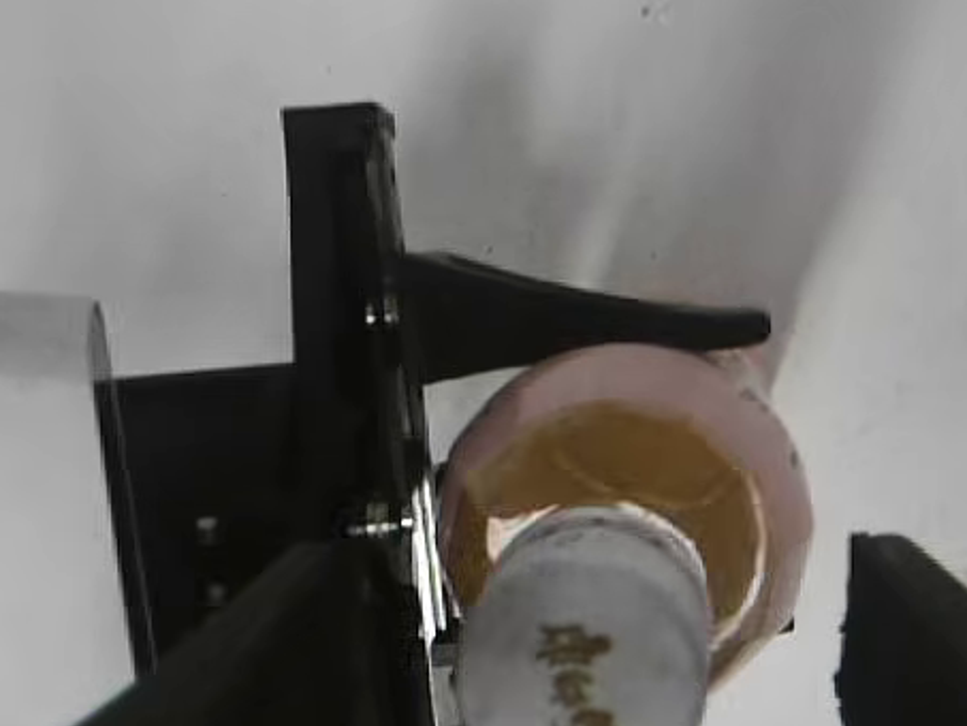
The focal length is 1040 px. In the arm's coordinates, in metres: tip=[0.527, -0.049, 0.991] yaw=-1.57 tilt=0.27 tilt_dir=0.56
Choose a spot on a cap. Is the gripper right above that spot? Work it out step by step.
Cap: at (583, 682)
Going straight down, the gripper lands at: (598, 616)
Error right in the image ≈ -0.001 m
Error up in the image ≈ -0.004 m
Image right, in the arm's axes = (cos(yaw), sin(yaw)) = (cos(-1.57), sin(-1.57)) = (0.001, -1.000)
Image up, in the arm's axes = (-sin(yaw), cos(yaw)) = (1.000, 0.001)
Move = error right · image right + error up · image up = -0.001 · (0.001, -1.000) + (-0.004) · (1.000, 0.001) = (-0.004, 0.001) m
New position = tip + move = (0.527, -0.049) + (-0.004, 0.001) = (0.523, -0.048) m
Length of the move = √((-0.004)² + 0.001²) = 0.004 m
Lined up (within 0.02 m)? 0.004 < 0.02, so yes
